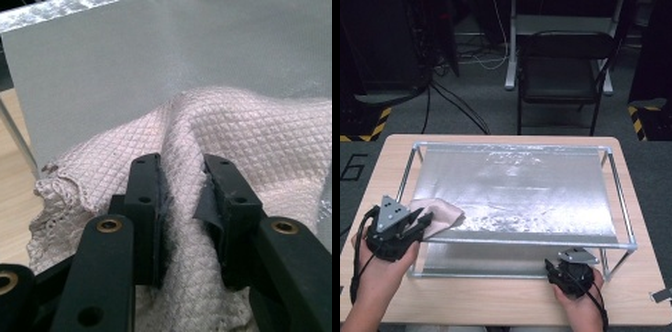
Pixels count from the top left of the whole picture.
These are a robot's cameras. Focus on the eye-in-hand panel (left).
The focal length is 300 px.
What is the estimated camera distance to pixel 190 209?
0.091m

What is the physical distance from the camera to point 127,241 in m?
0.067

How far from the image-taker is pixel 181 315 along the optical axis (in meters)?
0.078

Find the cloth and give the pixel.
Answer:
(270, 139)

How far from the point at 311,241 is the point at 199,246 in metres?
0.029

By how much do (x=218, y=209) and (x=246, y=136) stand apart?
5.2cm

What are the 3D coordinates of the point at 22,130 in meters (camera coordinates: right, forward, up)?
(-0.206, 0.422, 0.051)

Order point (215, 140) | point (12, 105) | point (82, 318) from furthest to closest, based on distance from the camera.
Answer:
1. point (12, 105)
2. point (215, 140)
3. point (82, 318)

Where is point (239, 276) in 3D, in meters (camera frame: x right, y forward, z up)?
(0.020, 0.084, -0.030)

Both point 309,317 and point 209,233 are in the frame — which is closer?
point 309,317

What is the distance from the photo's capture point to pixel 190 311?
0.257ft

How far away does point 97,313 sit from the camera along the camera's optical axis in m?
0.050

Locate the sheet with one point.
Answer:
[249, 47]

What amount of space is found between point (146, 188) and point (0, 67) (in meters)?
1.985

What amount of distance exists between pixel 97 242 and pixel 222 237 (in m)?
0.036

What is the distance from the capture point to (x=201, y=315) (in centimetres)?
7.8

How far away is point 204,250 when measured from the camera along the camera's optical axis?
0.084 metres

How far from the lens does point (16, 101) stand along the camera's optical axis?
1.542ft

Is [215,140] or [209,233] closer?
[209,233]
